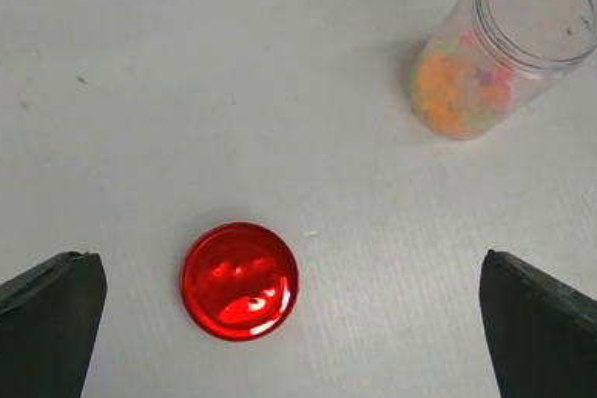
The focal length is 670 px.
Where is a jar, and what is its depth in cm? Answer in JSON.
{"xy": [528, 20], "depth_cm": 30.2}
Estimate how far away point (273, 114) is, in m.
0.401
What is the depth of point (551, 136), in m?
0.415
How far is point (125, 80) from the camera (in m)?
0.397
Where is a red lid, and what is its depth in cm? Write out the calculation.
Position in the image: (242, 270)
Opposite edges: (239, 222), (239, 340)
Apparent size = 340 - 222 = 118 px
True size ~ 6.4 cm
Depth = focal length * true size / apparent size = 670 * 6.4 / 118 = 36.3 cm
